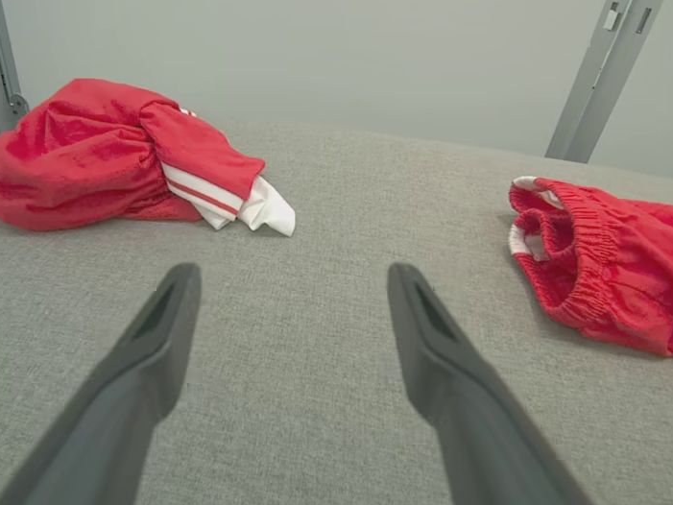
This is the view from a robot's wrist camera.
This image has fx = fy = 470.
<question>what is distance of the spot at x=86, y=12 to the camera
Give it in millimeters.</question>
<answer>740 millimeters</answer>
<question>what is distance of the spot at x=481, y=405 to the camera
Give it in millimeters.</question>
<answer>74 millimeters</answer>
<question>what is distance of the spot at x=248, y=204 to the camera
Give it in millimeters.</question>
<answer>320 millimeters</answer>
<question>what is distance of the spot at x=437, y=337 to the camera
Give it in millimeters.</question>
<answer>86 millimeters</answer>
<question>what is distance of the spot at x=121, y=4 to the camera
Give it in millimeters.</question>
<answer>734 millimeters</answer>
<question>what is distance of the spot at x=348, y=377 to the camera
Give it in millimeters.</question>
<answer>235 millimeters</answer>
